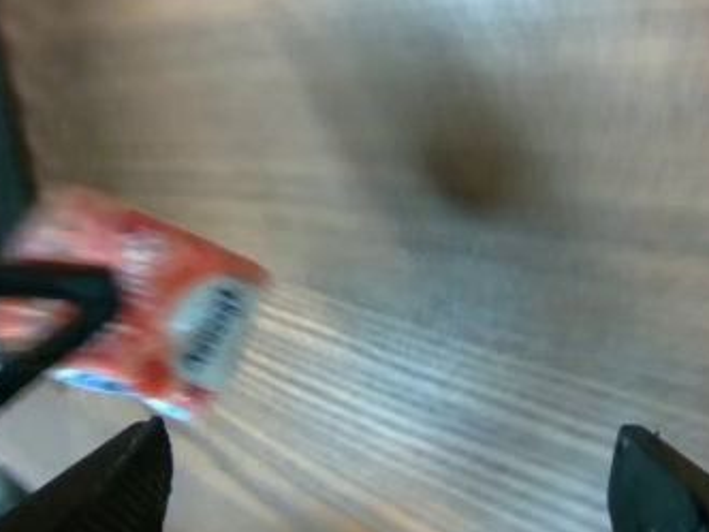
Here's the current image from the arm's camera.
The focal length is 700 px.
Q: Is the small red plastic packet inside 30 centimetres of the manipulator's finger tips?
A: Yep
